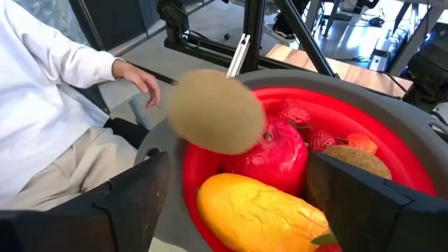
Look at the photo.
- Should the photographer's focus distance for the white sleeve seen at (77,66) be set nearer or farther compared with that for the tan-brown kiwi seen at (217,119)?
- Farther
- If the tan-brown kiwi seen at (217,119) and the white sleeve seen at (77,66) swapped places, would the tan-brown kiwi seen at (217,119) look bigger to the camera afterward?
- No
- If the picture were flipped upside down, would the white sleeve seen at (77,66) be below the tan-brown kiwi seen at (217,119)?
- Yes
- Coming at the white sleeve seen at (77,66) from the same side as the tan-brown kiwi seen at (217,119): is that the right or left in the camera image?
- Right
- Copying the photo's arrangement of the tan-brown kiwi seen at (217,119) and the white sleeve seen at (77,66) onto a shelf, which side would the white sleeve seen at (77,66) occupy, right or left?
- Left
